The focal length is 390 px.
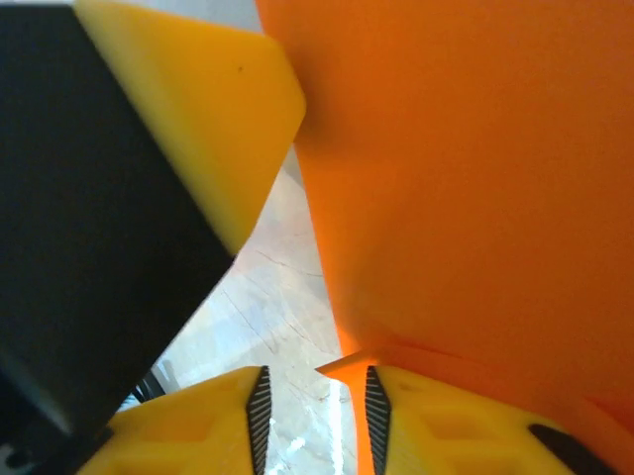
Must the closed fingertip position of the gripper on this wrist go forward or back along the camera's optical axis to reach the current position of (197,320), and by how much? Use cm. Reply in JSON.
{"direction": "forward", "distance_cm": 12.5}

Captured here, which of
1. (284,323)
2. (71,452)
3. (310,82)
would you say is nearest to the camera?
(71,452)

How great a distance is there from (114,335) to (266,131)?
1.49 inches

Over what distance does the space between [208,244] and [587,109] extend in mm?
51

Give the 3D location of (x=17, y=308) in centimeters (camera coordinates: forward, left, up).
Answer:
(4.4, 3.4, -0.8)

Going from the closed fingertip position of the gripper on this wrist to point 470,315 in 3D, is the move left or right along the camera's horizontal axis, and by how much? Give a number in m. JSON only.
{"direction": "right", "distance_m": 0.026}

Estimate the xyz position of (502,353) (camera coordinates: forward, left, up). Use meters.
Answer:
(0.065, -0.032, -0.019)

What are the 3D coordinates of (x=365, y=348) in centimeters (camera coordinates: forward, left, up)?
(9.6, -1.3, -2.7)

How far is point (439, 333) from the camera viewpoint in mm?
75

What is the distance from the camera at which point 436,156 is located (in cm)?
6.3

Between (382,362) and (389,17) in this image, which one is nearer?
(389,17)

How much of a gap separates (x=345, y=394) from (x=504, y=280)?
2.77 inches

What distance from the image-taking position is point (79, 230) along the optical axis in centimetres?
4.5

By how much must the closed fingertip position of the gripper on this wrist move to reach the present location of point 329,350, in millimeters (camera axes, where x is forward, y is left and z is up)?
(21, -4, 2)

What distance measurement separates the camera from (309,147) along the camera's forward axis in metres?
0.089

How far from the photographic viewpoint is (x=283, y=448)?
6.80 inches

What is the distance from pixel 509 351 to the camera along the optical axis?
64 mm

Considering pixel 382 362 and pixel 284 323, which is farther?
pixel 284 323

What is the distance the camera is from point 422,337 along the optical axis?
7.9cm

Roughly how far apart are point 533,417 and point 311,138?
6.8 cm

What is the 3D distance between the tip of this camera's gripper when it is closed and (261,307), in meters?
0.054

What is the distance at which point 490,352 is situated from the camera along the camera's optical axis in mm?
67

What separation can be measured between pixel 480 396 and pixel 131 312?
0.062 metres

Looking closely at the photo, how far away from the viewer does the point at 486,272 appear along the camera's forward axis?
0.062m

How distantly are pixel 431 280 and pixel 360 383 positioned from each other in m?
0.042

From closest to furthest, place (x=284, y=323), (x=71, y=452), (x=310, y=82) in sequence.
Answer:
(x=71, y=452) < (x=310, y=82) < (x=284, y=323)
